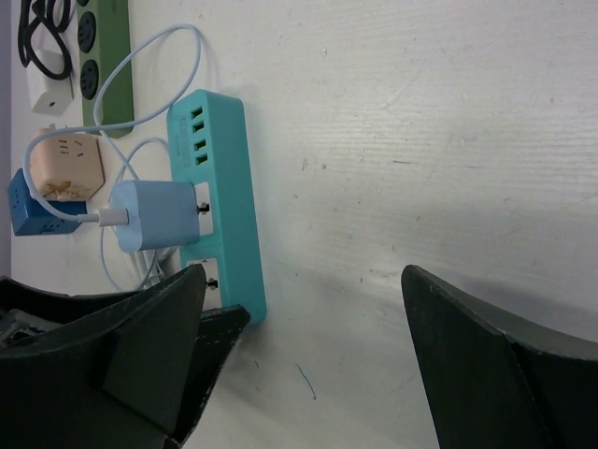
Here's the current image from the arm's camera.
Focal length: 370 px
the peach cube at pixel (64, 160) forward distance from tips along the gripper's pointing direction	0.204 m.
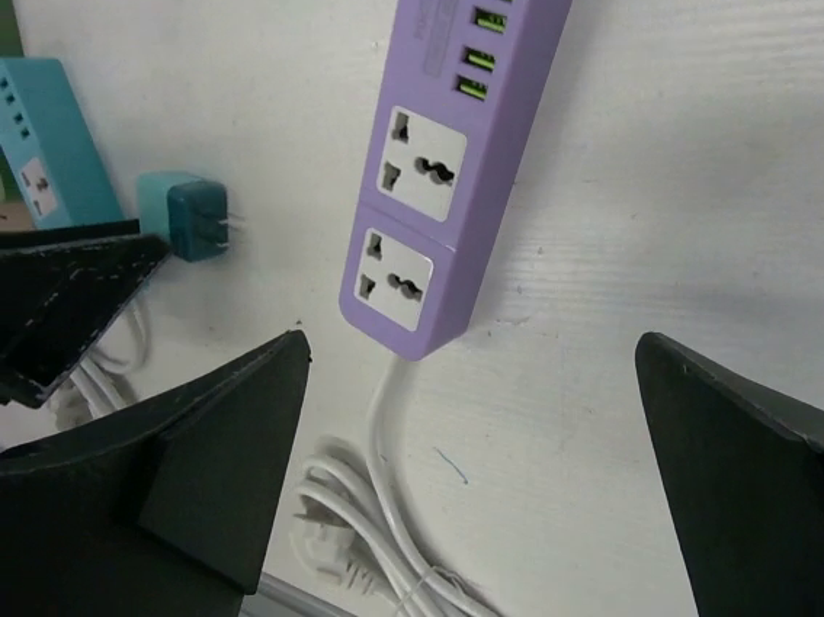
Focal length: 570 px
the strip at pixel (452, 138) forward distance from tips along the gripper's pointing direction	0.081 m.
